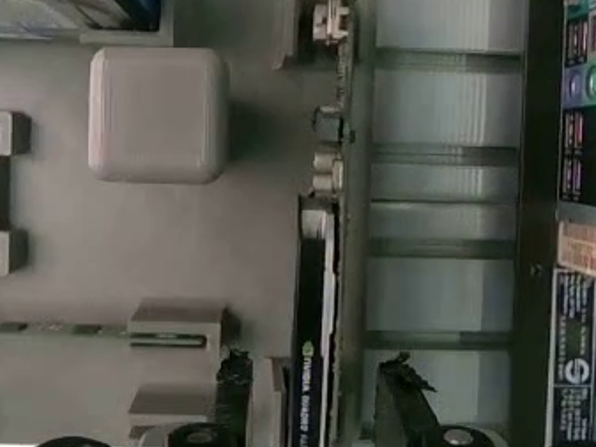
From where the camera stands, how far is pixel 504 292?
0.998 ft

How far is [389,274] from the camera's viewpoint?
302mm

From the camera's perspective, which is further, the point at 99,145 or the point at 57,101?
the point at 57,101

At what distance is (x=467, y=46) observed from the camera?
0.29 metres

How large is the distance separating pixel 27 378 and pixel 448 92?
8.39 inches

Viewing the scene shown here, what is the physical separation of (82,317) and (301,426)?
0.378 ft

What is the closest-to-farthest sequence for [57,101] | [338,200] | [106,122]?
[106,122] → [338,200] → [57,101]

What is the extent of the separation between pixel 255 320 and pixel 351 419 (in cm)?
5.5

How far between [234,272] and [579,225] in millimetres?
137

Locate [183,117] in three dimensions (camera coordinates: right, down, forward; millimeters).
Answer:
(-24, -22, 145)

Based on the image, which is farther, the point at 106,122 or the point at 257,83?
the point at 257,83

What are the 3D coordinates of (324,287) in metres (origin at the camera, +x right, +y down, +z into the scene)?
(0.008, 0.019, 0.217)

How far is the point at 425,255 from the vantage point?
302 mm

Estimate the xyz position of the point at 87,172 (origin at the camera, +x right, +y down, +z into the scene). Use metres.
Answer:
(-0.087, -0.021, 0.284)

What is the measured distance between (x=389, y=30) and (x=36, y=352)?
0.655ft

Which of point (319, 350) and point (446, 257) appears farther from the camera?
point (446, 257)

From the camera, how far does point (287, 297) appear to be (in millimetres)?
295

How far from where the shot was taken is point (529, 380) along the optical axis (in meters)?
0.29

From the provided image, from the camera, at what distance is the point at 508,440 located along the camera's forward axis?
1.005 feet

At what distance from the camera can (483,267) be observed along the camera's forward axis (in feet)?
0.99

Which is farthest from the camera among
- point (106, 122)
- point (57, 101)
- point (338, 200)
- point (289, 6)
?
point (57, 101)

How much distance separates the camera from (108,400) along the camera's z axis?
0.29m

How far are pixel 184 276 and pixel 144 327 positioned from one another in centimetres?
3.1
